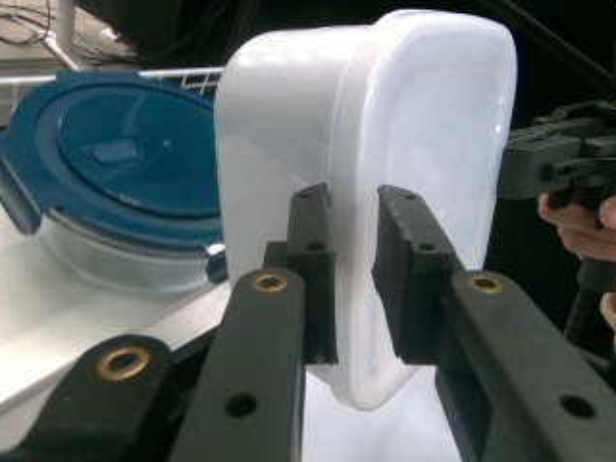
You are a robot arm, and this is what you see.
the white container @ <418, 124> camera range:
14.9 cm.
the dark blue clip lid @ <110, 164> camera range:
21.6 cm.
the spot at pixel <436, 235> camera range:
8.5 cm.
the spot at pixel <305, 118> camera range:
12.2 cm.
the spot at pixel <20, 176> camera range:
18.9 cm.
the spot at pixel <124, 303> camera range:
24.2 cm.
